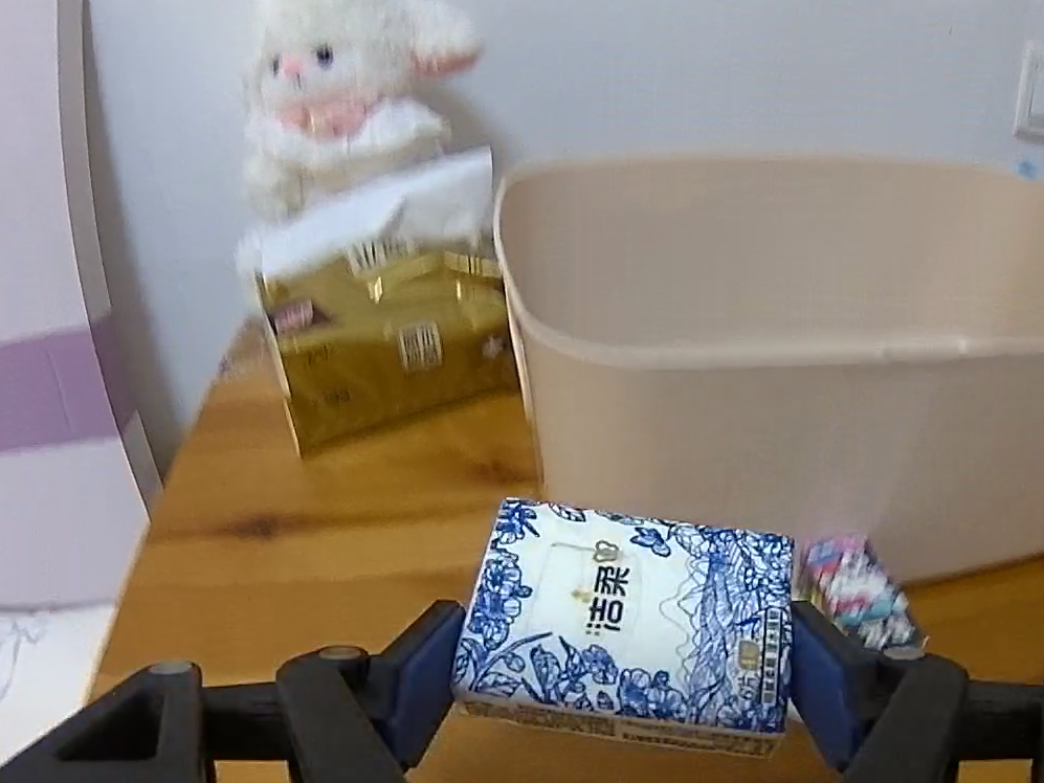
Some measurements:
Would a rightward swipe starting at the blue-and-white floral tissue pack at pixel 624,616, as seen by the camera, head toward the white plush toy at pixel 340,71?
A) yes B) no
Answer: B)
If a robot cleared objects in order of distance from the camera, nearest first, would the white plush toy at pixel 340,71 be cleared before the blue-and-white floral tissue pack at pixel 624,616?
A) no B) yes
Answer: A)
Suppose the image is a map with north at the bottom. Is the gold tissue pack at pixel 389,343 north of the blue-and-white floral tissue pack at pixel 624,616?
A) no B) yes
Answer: A)
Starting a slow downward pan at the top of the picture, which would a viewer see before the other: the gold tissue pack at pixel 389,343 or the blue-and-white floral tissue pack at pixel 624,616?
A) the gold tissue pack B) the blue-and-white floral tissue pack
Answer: A)
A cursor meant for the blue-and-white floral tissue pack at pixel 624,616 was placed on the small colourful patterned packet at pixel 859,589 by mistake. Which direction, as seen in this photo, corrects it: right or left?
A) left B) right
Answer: A)
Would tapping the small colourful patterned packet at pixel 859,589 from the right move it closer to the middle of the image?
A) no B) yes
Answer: B)
